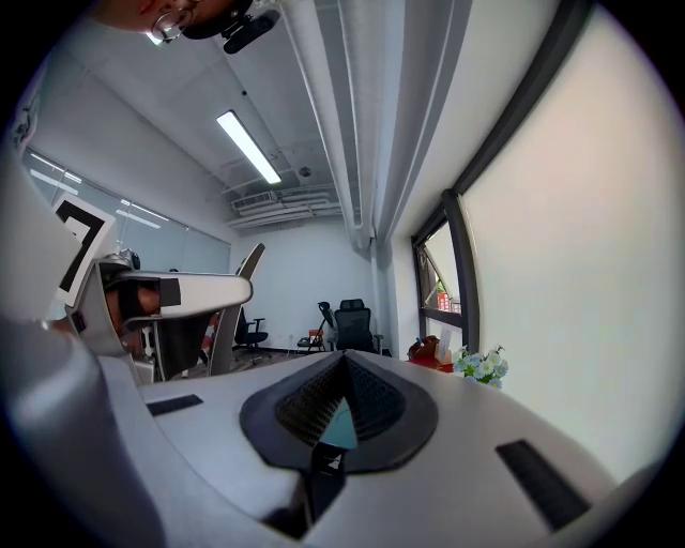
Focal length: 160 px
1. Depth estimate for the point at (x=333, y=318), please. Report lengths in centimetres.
The estimated depth of the point at (x=333, y=318) from the camera is 270.2 cm.
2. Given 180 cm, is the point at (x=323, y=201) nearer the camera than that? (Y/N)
N
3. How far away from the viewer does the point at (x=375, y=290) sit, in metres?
The camera is separated from the point at (x=375, y=290) by 2.451 m.
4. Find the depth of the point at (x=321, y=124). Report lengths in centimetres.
Relative to the camera, the point at (x=321, y=124) sits at a depth of 67.9 cm.
